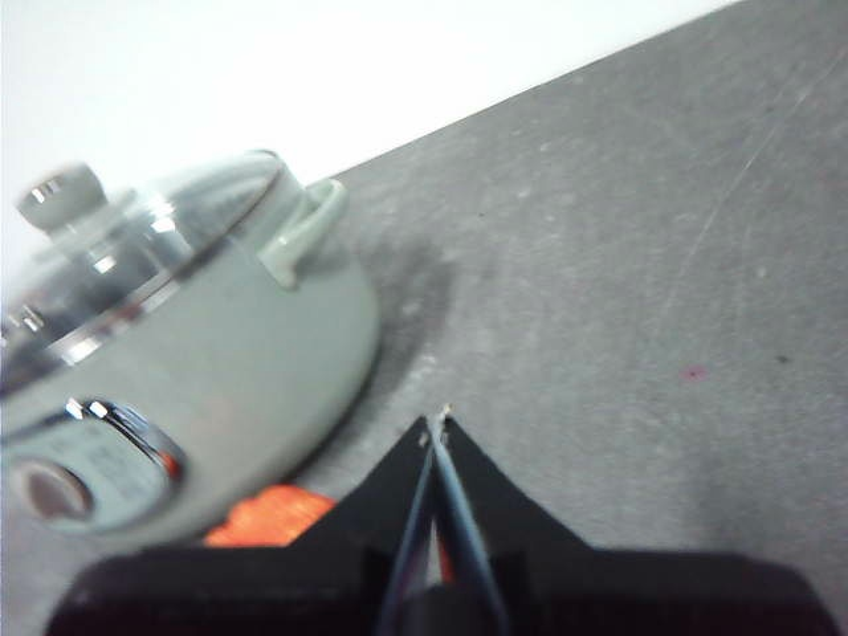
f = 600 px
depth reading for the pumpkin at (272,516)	256 millimeters
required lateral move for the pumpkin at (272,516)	left
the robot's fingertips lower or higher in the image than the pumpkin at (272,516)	higher
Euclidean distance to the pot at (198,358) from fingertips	192 millimeters
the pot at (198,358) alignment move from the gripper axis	left 113 millimeters and down 51 millimeters
